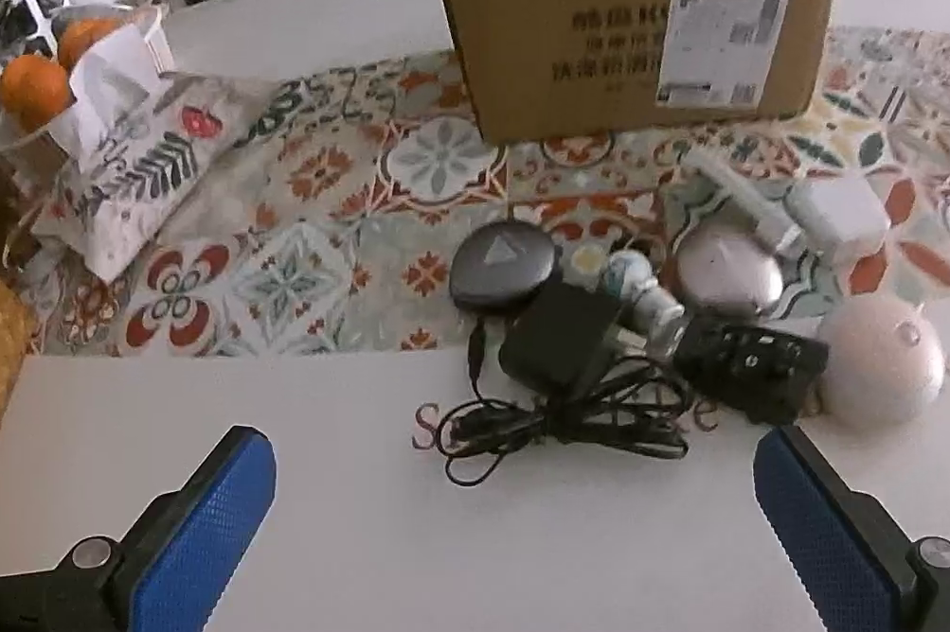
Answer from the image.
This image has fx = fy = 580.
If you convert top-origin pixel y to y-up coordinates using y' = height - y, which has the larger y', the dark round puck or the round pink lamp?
the dark round puck
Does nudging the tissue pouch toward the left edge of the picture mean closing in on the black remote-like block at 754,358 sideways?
no
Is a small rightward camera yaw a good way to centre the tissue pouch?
no
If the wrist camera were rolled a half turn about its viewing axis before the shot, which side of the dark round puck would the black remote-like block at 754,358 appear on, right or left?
left
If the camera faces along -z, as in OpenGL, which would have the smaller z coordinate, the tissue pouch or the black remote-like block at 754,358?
the tissue pouch
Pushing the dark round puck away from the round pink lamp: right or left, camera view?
left
